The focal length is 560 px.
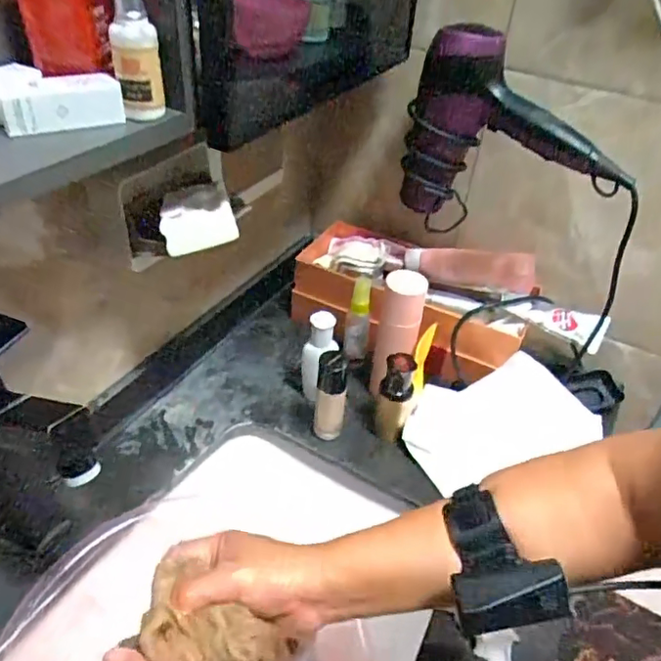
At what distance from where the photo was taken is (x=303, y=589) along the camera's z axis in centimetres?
38.6

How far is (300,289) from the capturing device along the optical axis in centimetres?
74.3

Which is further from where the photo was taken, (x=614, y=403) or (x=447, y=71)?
(x=614, y=403)

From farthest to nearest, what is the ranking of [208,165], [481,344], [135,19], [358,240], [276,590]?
[358,240], [481,344], [208,165], [276,590], [135,19]

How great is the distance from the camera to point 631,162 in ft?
1.97

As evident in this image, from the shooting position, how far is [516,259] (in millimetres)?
708

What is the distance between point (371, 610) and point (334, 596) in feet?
0.10

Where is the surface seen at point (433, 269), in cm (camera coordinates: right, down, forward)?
(13.9, -8.3, 75.3)

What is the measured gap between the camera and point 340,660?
0.59 m

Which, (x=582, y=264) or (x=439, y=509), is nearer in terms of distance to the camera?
(x=439, y=509)

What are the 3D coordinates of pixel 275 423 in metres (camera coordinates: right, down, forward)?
(-0.066, 0.112, 0.670)

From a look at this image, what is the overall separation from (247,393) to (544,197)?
1.426ft

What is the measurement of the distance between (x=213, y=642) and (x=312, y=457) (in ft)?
1.00

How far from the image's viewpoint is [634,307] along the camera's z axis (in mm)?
704

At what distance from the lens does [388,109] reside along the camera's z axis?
714 millimetres

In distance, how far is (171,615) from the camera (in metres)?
0.37

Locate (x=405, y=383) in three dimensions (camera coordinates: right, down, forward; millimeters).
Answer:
(82, 58, 609)

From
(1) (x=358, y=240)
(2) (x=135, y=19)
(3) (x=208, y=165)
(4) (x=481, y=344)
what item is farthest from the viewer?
(1) (x=358, y=240)

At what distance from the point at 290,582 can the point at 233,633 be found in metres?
0.05

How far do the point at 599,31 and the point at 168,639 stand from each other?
2.218 ft

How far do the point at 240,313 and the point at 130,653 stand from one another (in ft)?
1.49

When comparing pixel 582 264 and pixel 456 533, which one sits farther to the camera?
pixel 582 264

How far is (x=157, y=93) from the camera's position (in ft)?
1.24
